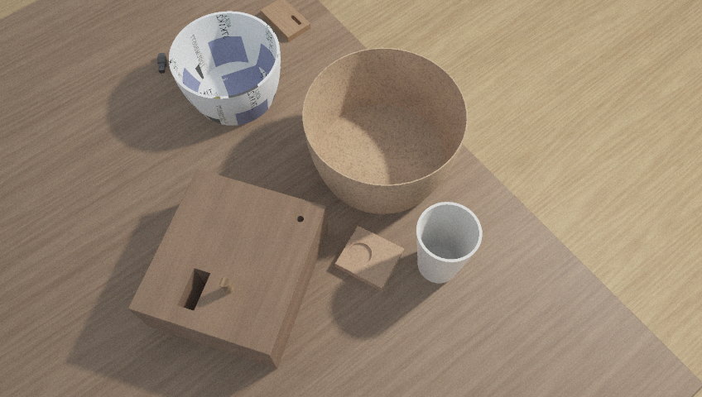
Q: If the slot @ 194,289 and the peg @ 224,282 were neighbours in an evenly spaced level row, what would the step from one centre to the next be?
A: 3.6 centimeters
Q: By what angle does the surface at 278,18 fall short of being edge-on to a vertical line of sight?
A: 90 degrees
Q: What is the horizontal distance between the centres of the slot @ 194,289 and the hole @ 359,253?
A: 18.4 centimeters
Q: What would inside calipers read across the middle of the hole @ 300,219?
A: 0.8 centimeters
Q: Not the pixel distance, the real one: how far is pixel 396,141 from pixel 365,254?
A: 16.0 centimeters
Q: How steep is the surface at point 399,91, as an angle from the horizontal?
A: 79 degrees
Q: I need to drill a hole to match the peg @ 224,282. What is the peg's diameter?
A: 1.1 centimeters
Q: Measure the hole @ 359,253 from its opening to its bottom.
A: 0.3 centimeters
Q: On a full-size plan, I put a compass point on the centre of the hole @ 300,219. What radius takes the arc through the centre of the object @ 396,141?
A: 14.9 centimeters
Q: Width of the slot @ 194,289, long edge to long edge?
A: 1.9 centimeters
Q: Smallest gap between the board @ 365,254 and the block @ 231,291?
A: 2.2 centimeters
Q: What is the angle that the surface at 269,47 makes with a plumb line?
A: 8 degrees
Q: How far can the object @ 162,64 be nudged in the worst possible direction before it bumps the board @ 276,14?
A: 14.9 centimeters
